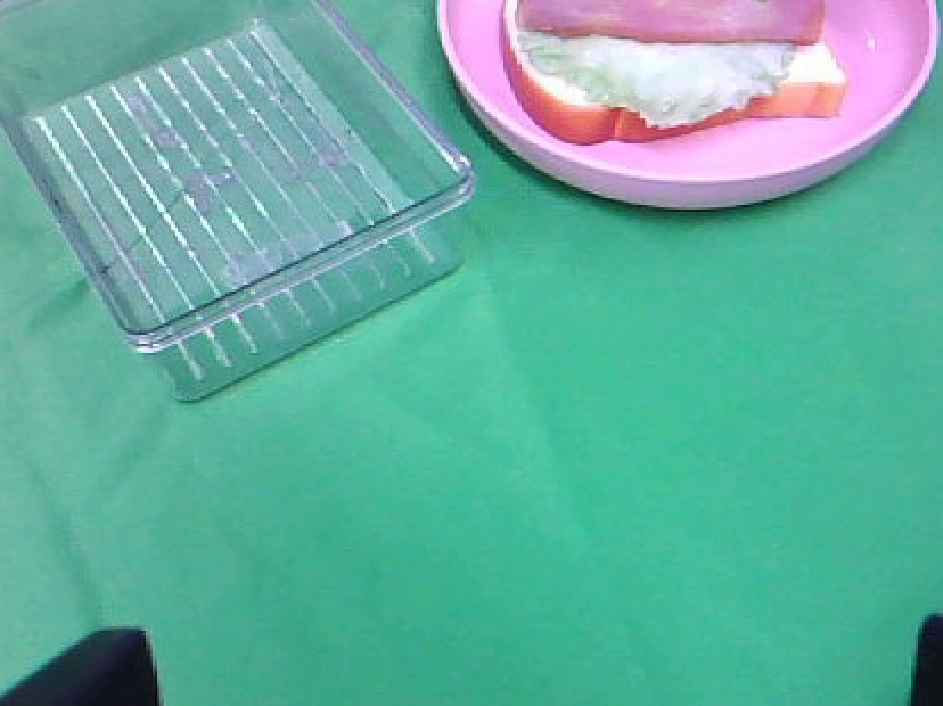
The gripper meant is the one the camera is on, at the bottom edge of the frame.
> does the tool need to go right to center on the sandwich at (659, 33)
yes
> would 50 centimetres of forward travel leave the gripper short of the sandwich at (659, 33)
no
